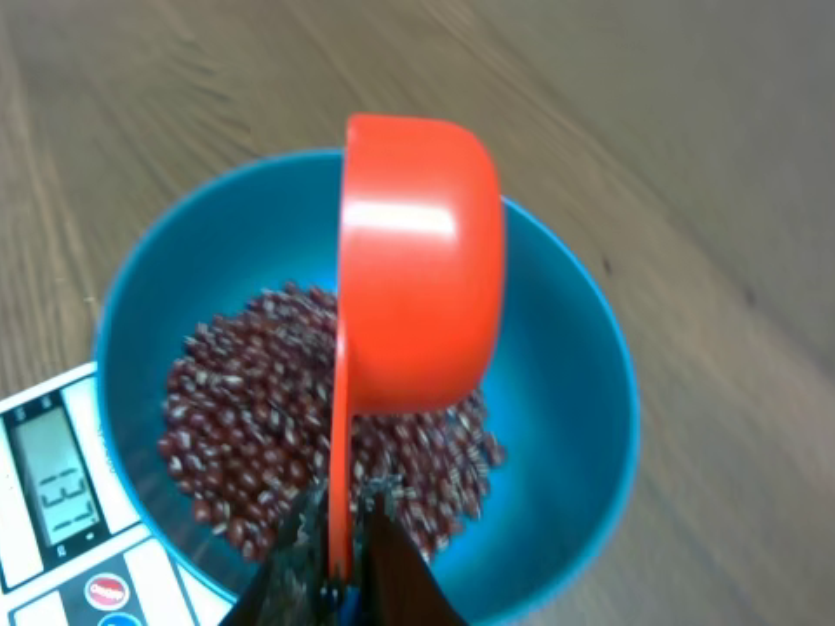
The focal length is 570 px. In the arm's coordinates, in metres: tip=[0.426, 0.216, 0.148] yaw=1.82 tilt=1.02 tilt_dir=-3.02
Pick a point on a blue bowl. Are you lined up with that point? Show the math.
Blue bowl: at (244, 237)
Going straight down, the gripper lands at: (280, 609)
Error right in the image ≈ -0.030 m
Error up in the image ≈ 0.123 m
Image right, in the arm's axes = (cos(yaw), sin(yaw)) = (cos(1.82), sin(1.82)) = (-0.247, 0.969)
Image up, in the arm's axes = (-sin(yaw), cos(yaw)) = (-0.969, -0.247)
Move = error right × image right + error up × image up = -0.030 × (-0.247, 0.969) + 0.123 × (-0.969, -0.247) = (-0.112, -0.059) m
New position = tip + move = (0.426, 0.216) + (-0.112, -0.059) = (0.314, 0.157) m
Distance to move = √((-0.112)² + (-0.059)²) = 0.127 m
Lined up (within 0.02 m)? 0.127 ≥ 0.02, so no
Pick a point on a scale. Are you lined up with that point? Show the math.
Scale: at (77, 567)
Going straight down, the gripper lands at: (280, 609)
Error right in the image ≈ -0.075 m
Error up in the image ≈ 0.011 m
Image right, in the arm's axes = (cos(yaw), sin(yaw)) = (cos(1.82), sin(1.82)) = (-0.247, 0.969)
Image up, in the arm's axes = (-sin(yaw), cos(yaw)) = (-0.969, -0.247)
Move = error right × image right + error up × image up = -0.075 × (-0.247, 0.969) + 0.011 × (-0.969, -0.247) = (0.008, -0.075) m
New position = tip + move = (0.426, 0.216) + (0.008, -0.075) = (0.434, 0.141) m
Distance to move = √(0.008² + (-0.075)²) = 0.075 m
Lined up (within 0.02 m)? 0.075 ≥ 0.02, so no
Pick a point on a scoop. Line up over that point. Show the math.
Scoop: at (421, 211)
Going straight down, the gripper lands at: (280, 609)
Error right in the image ≈ 0.005 m
Error up in the image ≈ 0.042 m
Image right, in the arm's axes = (cos(yaw), sin(yaw)) = (cos(1.82), sin(1.82)) = (-0.247, 0.969)
Image up, in the arm's axes = (-sin(yaw), cos(yaw)) = (-0.969, -0.247)
Move = error right × image right + error up × image up = 0.005 × (-0.247, 0.969) + 0.042 × (-0.969, -0.247) = (-0.042, -0.006) m
New position = tip + move = (0.426, 0.216) + (-0.042, -0.006) = (0.384, 0.210) m
Distance to move = √((-0.042)² + (-0.006)²) = 0.042 m
Lined up before the move (within 0.02 m)? 0.042 ≥ 0.02, so no
